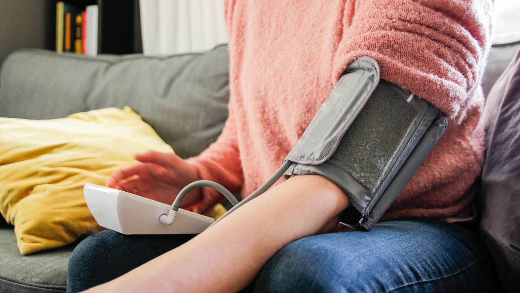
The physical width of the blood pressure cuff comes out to 15 centimeters.
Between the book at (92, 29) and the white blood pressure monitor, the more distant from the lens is the book.
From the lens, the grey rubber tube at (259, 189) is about 57 centimeters away.
